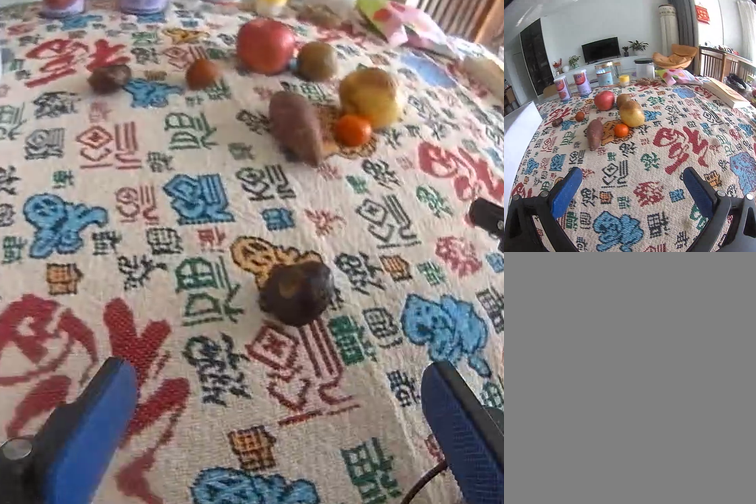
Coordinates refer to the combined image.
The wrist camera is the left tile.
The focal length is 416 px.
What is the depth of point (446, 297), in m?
0.29
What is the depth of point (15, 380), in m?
0.18
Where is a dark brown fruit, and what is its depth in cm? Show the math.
Position in the image: (297, 293)
Edges: (259, 302), (333, 285)
Size in pixels = √((333 − 259)² + (302 − 285)²) = 76 px
True size ≈ 4.5 cm
Distance from the camera = focal length × true size ÷ size in pixels = 416 × 4.5 ÷ 76 = 24.6 cm
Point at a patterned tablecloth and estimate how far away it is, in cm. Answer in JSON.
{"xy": [161, 210], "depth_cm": 28.0}
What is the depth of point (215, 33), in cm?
48.1
